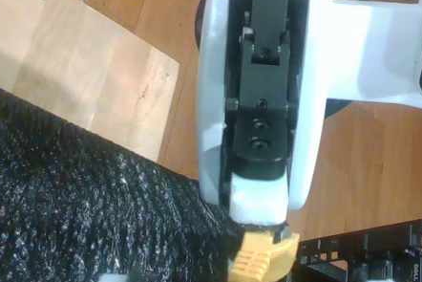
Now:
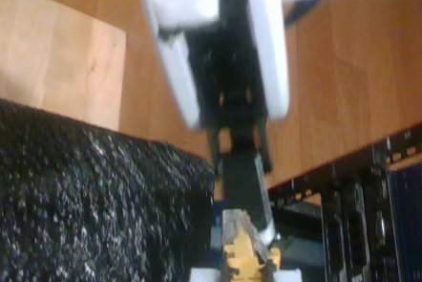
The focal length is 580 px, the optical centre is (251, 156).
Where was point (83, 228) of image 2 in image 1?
[116, 260]
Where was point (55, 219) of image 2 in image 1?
[92, 246]
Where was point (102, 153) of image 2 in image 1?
[146, 186]
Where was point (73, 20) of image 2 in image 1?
[133, 46]
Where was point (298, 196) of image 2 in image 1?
[323, 257]
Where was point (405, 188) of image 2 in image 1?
out of view
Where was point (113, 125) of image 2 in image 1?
[152, 154]
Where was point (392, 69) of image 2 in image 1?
[411, 126]
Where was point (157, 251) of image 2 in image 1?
out of view
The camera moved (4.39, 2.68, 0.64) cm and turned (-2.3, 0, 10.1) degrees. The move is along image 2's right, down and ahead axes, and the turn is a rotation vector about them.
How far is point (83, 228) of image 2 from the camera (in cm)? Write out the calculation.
In image 1: (116, 260)
Lens distortion: small
Without the rotation = (116, 260) rotated by (2.3, 0, -10.1) degrees = (135, 258)
Parallax in x = 135 - 83 = 52 px
Pixels from centre = 135 - 251 = -116 px
Depth = (focal length · move right - pixels from centre · move ahead) / parallax = (580 · 4.39 - (-116) · 0.64) / 52 = (2546.2 - (-74.24)) / 52 = 2620.44 / 52 = 50.4 cm
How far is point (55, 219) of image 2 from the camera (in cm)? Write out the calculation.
In image 1: (92, 246)
Lens distortion: small
Without the rotation = (92, 246) rotated by (2.3, 0, -10.1) degrees = (109, 249)
Parallax in x = 109 - 55 = 54 px
Pixels from centre = 109 - 251 = -142 px
Depth = (focal length · move right - pixels from centre · move ahead) / parallax = (580 · 4.39 - (-142) · 0.64) / 54 = (2546.2 - (-90.88)) / 54 = 2637.08 / 54 = 48.8 cm
